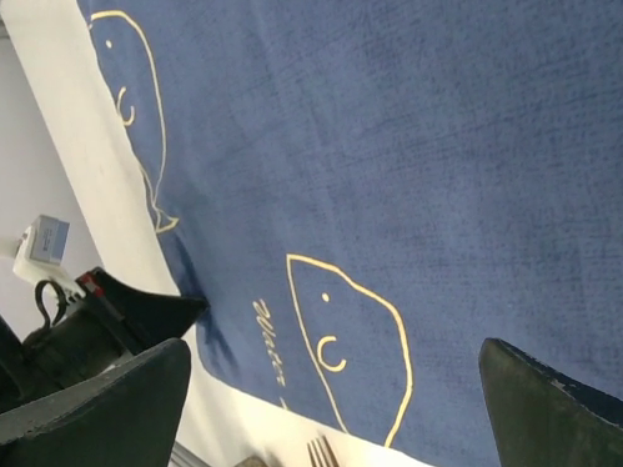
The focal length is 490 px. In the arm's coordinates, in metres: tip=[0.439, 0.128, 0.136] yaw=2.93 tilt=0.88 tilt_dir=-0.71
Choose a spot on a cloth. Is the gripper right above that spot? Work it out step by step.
Cloth: at (470, 140)
Going straight down, the gripper lands at: (518, 244)
Offset right in the image: about -0.030 m
Offset up in the image: about 0.042 m
Image right, in the arm's axes = (cos(yaw), sin(yaw)) = (cos(2.93), sin(2.93)) = (-0.978, 0.210)
Image up, in the arm's axes = (-sin(yaw), cos(yaw)) = (-0.210, -0.978)
Move = offset right * image right + offset up * image up = -0.030 * (-0.978, 0.210) + 0.042 * (-0.210, -0.978) = (0.021, -0.047) m
Goal = tip + move = (0.439, 0.128) + (0.021, -0.047) = (0.460, 0.081) m
Length of the move = sqrt(0.021^2 + (-0.047)^2) = 0.051 m
Lined up (within 0.02 m)? 0.051 >= 0.02, so no
